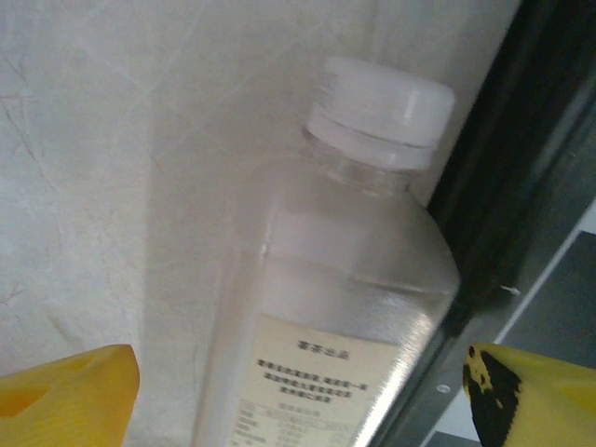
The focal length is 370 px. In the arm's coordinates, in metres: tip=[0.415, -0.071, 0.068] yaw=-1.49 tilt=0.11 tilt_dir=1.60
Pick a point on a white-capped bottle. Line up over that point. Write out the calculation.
White-capped bottle: at (326, 307)
Going straight down, the gripper lands at: (299, 362)
Gap right in the picture: about 0.007 m
Gap up in the picture: about 0.021 m
Picture right, in the arm's axes = (cos(yaw), sin(yaw)) = (cos(-1.49), sin(-1.49)) = (0.081, -0.997)
Picture up, in the arm's axes = (-sin(yaw), cos(yaw)) = (0.997, 0.081)
Move = gap right * picture right + gap up * picture up = 0.007 * (0.081, -0.997) + 0.021 * (0.997, 0.081) = (0.022, -0.005) m
New position = tip + move = (0.415, -0.071) + (0.022, -0.005) = (0.437, -0.076) m
Distance to move = sqrt(0.022^2 + (-0.005)^2) = 0.023 m
Already lined up (within 0.02 m)? 0.023 >= 0.02, so no
